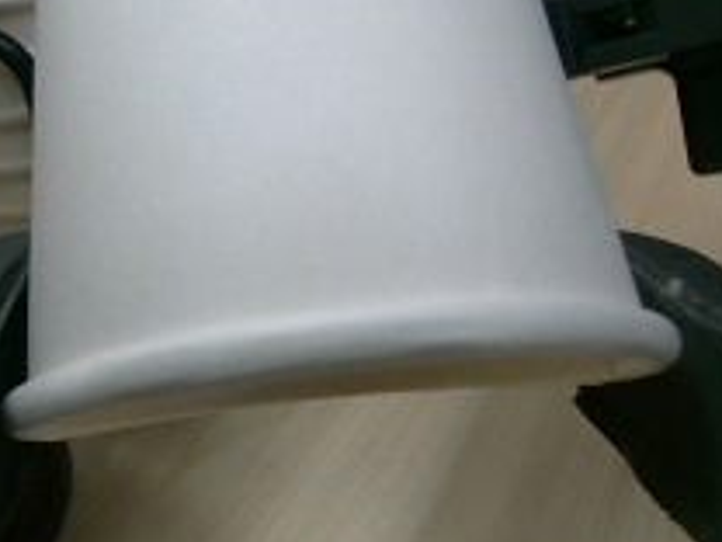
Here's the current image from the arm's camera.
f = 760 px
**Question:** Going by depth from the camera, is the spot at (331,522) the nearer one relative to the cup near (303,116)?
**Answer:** No

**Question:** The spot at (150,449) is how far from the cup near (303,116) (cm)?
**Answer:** 19.0 cm

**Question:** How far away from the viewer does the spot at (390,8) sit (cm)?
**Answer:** 6.2 cm

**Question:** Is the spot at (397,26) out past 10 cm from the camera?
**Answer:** No

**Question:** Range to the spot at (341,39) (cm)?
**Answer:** 6.0 cm

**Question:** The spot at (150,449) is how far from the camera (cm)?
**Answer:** 22.6 cm

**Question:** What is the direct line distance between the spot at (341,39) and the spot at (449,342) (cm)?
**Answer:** 2.5 cm

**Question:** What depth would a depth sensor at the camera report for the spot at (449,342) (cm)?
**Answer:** 5.6 cm

